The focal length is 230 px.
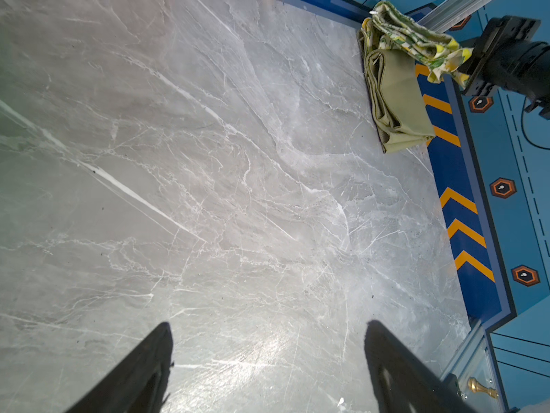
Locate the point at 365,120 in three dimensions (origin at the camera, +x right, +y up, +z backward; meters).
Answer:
(0.179, 0.161, -0.459)

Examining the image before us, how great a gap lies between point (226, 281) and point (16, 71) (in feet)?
0.845

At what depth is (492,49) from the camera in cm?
35.0

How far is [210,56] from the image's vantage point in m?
0.290

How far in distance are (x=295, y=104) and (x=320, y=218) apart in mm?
171

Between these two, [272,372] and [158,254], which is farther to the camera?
[272,372]

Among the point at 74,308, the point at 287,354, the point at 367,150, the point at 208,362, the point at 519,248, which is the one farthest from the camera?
the point at 519,248

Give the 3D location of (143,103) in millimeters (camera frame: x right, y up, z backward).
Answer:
(-139, 101, -240)

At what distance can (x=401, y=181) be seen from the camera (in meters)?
0.500

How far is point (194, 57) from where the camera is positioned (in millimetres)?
277

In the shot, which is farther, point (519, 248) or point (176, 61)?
point (519, 248)

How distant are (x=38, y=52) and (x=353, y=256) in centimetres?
43.7

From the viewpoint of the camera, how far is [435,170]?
2.149 feet

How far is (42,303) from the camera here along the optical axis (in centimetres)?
18.1

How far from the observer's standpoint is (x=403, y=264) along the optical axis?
46.2 cm

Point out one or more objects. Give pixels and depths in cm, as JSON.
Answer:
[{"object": "olive-green skirt", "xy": [398, 107], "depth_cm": 47.8}, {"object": "lemon-print skirt", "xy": [414, 38], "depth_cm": 41.5}]

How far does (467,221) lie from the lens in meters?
0.618

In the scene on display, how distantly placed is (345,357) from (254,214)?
0.797 feet
